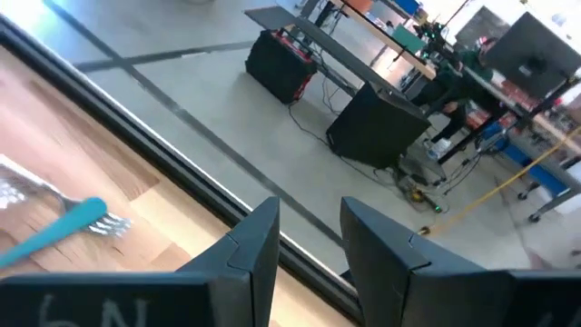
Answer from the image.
Prompt: what is distance of the spot at pixel column 224, row 171 to the camera
Roughly is fine.
Response: ~1.6 m.

Prompt: How far back from the lens is the spot at pixel column 518, row 153? Roughly is fine.
Response: ~3.3 m.

Prompt: Depth to the spot at pixel column 443, row 238, please. Roughly is fine.
Response: ~2.3 m.

Prompt: the spot at pixel column 396, row 268 vs the spot at pixel column 211, row 184, which is further away
Response: The spot at pixel column 211, row 184.

Prompt: Camera-wise, the spot at pixel column 307, row 241 or the spot at pixel column 82, row 294, which is closer?
Response: The spot at pixel column 82, row 294.

Prompt: Can you measure the spot at pixel column 211, row 184 to the spot at pixel column 224, row 171? Roughly is fine.
Response: ~1.3 m.

